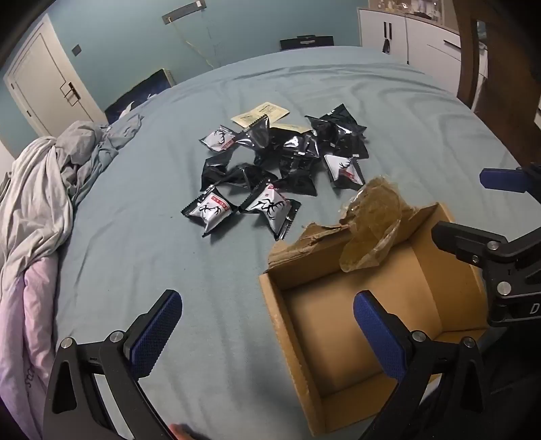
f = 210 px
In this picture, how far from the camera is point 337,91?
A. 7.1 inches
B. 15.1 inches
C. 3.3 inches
B
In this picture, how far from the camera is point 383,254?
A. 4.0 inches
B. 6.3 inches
B
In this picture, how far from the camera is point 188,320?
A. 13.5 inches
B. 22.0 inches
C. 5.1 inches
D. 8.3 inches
D
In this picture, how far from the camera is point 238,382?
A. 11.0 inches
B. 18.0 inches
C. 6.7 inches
C
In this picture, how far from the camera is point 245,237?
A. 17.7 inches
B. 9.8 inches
B
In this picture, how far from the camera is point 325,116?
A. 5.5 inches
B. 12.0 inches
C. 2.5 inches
B
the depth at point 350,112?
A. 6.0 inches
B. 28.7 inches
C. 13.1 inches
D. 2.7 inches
C
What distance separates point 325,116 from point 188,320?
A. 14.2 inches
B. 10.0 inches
A
